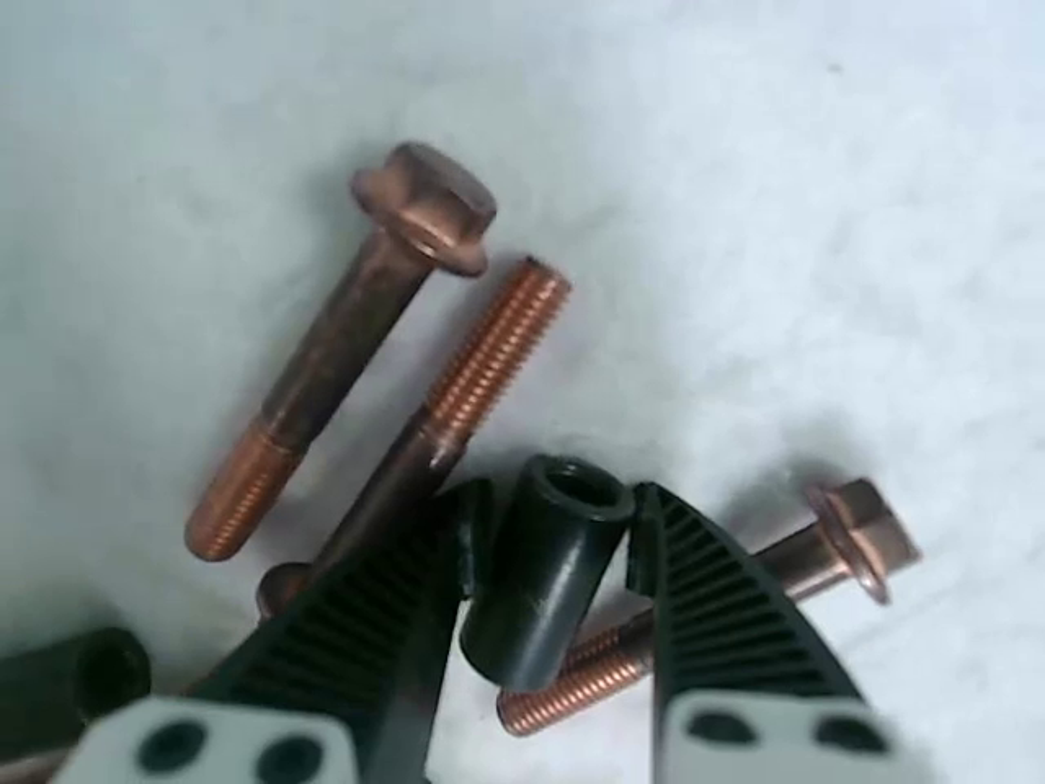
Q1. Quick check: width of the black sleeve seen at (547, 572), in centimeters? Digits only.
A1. 1.8

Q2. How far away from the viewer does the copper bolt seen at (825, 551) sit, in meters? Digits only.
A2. 0.125

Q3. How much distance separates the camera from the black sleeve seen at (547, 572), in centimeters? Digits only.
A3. 11.9

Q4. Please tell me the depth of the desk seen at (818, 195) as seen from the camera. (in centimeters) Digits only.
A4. 11.7

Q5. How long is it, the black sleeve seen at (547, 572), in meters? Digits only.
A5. 0.041

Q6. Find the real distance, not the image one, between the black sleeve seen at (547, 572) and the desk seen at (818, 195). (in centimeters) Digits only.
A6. 7.4

